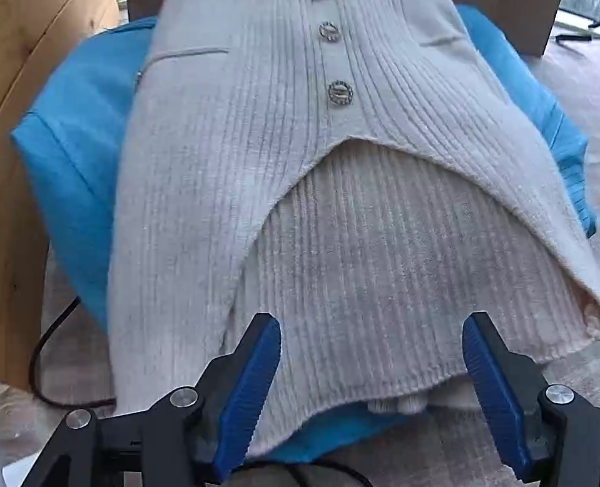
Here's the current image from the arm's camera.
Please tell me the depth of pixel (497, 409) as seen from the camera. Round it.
About 7 centimetres.
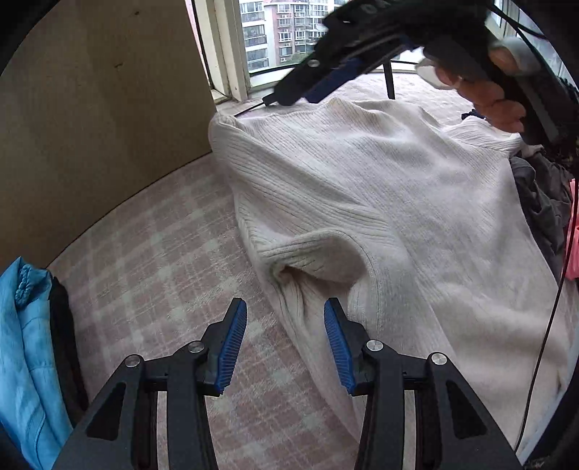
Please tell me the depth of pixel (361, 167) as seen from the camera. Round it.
About 21 centimetres.
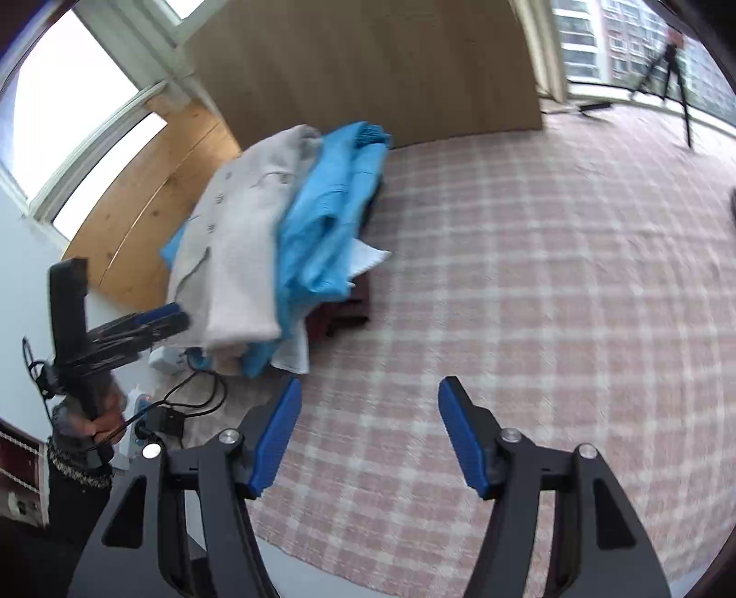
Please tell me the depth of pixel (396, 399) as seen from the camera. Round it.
About 24 centimetres.
